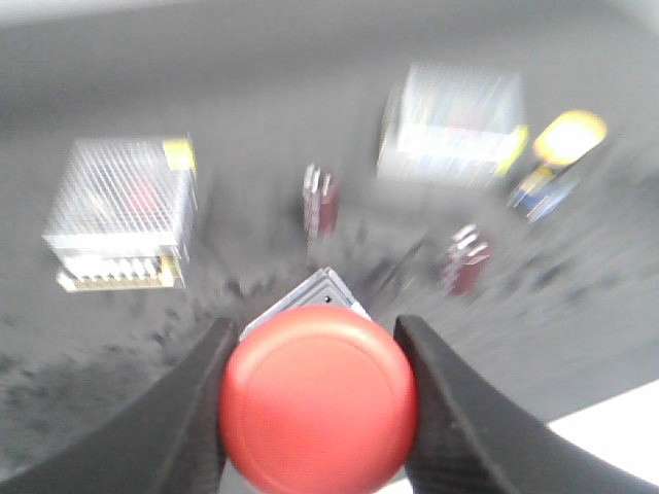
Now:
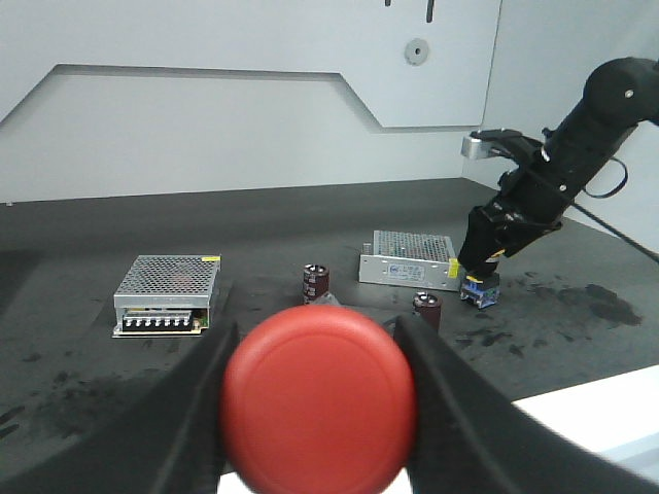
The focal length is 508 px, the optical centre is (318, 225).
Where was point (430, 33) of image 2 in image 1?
out of view
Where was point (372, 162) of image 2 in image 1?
out of view
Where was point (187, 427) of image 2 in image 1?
on the gripper
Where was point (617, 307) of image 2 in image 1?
out of view
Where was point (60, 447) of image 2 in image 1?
[6, 486]
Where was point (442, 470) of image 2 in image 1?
on the gripper
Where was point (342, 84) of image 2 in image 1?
out of view
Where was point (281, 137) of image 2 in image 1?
out of view
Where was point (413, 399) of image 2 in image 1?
on the gripper
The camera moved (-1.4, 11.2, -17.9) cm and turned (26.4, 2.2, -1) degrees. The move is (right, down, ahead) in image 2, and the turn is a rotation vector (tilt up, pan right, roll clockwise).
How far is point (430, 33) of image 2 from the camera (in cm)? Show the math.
Match in image 1: out of view, so can't triangulate
Depth by eye ~ 106.2 cm
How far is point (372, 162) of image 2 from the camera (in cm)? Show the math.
Match in image 1: out of view, so can't triangulate
Depth by eye ~ 114.3 cm
